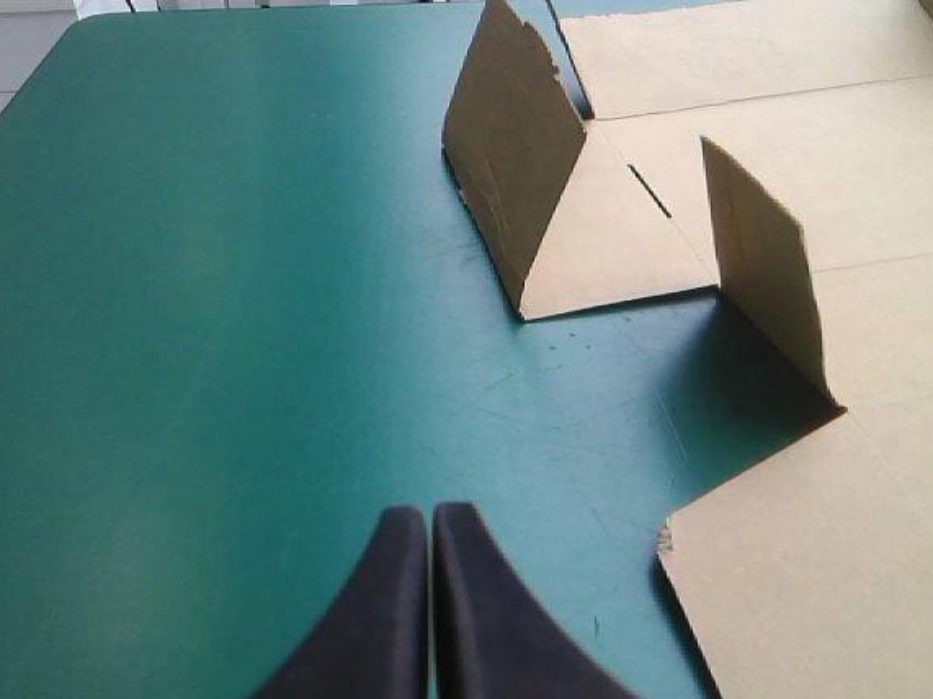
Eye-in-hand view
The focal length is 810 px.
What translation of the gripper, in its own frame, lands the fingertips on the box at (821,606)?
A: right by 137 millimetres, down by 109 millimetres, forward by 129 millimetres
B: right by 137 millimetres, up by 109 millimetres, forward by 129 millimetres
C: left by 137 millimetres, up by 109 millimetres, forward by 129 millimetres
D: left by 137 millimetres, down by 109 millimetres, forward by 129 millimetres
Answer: A: right by 137 millimetres, down by 109 millimetres, forward by 129 millimetres
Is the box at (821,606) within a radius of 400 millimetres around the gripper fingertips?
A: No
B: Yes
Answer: B: Yes
